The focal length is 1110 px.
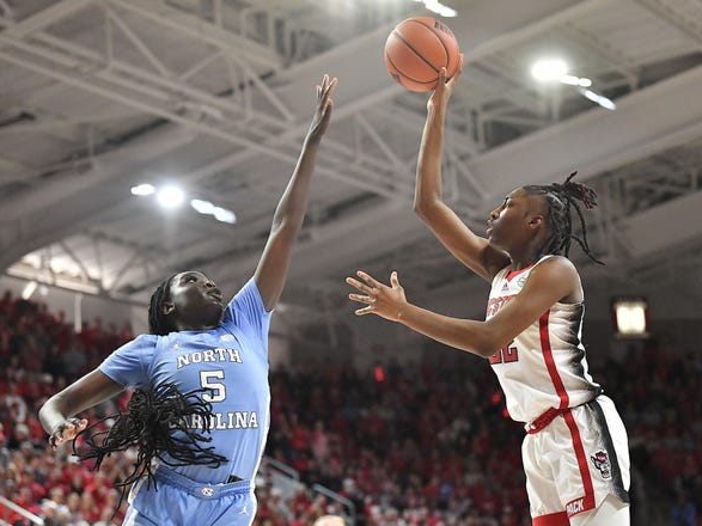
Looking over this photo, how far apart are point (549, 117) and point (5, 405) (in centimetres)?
983

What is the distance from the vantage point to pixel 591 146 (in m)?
17.6

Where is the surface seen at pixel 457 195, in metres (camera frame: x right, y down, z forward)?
(1.69, -1.07, 17.58)

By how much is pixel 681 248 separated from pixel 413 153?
7.88 meters

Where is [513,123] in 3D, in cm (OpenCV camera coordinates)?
(284, -243, 1934)

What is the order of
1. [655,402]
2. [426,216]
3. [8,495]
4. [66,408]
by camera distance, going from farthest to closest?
[655,402] → [8,495] → [426,216] → [66,408]

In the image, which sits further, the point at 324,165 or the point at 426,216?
the point at 324,165

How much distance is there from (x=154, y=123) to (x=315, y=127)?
12539 mm

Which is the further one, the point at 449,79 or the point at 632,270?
the point at 632,270

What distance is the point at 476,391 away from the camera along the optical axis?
26.0 m

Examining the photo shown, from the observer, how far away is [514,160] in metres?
18.4

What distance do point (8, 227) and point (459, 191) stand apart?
7.60 metres

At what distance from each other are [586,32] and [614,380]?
11.6 m

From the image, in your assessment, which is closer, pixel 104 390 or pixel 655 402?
pixel 104 390

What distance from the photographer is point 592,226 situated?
2217 centimetres

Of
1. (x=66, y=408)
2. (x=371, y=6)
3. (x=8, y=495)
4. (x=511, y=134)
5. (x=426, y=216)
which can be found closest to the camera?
(x=66, y=408)

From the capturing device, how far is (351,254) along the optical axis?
21234mm

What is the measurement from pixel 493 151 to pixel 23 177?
7.55 metres

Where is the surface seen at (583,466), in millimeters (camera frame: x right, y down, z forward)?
(829, 729, 3959)

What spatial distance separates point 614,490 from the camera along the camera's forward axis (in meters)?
3.94

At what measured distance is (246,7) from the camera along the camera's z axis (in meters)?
14.5

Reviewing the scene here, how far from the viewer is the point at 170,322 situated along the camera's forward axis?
427cm

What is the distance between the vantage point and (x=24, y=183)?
17784 mm
